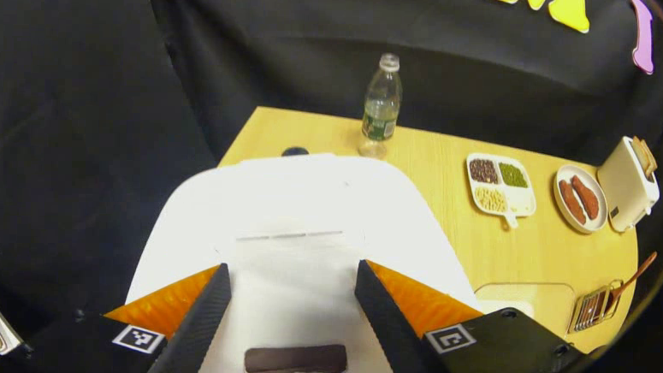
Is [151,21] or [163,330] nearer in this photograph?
[163,330]

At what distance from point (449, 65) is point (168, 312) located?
594 millimetres

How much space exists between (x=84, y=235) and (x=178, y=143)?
398 millimetres

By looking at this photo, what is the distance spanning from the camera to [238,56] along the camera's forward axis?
0.496 m

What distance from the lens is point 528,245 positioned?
1.125 feet

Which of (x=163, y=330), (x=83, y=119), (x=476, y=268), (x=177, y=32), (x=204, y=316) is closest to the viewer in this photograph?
(x=163, y=330)

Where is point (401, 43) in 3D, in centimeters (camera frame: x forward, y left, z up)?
(44.5, -14.4, 30.6)

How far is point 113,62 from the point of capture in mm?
373

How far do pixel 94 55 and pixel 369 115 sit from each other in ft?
1.833

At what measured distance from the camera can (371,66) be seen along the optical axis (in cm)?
49.3

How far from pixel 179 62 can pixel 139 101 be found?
0.146 metres

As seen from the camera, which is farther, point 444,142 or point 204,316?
point 444,142

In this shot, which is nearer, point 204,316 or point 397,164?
point 204,316

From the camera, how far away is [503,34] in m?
0.386

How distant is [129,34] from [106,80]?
12.5 cm

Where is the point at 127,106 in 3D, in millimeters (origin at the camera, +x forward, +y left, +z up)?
(463, 456, 193)

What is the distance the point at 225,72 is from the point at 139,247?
630 millimetres

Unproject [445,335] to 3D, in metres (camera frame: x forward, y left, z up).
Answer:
(0.077, -0.041, -0.061)

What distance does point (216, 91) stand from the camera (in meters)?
0.577

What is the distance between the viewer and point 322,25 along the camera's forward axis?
1.416 feet

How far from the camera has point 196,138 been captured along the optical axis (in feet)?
2.256

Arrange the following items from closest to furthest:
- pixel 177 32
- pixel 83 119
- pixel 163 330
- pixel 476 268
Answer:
pixel 163 330 < pixel 476 268 < pixel 83 119 < pixel 177 32

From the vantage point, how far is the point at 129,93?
44.9 cm
